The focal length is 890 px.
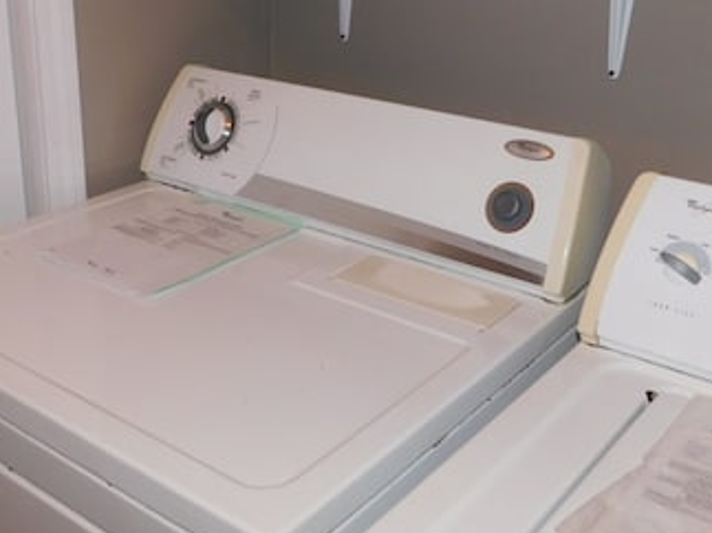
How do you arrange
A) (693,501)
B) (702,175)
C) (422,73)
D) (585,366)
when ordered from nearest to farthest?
1. (693,501)
2. (585,366)
3. (702,175)
4. (422,73)

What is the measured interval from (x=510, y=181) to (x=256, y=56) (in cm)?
84

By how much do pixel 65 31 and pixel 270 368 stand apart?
2.58 ft

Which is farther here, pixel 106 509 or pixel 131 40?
pixel 131 40

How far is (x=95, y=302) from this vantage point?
1.21m

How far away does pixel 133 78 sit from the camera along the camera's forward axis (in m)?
1.65

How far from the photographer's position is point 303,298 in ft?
4.09

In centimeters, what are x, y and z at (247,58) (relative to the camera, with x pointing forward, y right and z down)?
(188, -23, -45)

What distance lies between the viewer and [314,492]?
871 millimetres

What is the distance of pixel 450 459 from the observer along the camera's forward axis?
959 mm

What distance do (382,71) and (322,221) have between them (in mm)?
456

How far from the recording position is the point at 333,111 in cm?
145

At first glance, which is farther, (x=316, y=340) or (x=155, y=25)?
(x=155, y=25)

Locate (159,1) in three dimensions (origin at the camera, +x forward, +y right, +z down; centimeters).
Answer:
(165, -37, -51)

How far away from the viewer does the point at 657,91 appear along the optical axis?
1434 mm

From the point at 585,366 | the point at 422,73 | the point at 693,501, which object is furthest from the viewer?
the point at 422,73

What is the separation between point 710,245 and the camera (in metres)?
1.09

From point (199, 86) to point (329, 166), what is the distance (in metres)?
0.36

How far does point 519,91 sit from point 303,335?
70 cm

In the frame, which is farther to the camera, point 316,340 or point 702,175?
point 702,175

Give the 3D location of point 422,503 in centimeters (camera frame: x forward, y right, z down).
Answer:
(89, 6, 23)

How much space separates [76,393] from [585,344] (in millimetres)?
630

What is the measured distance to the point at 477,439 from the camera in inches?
38.8
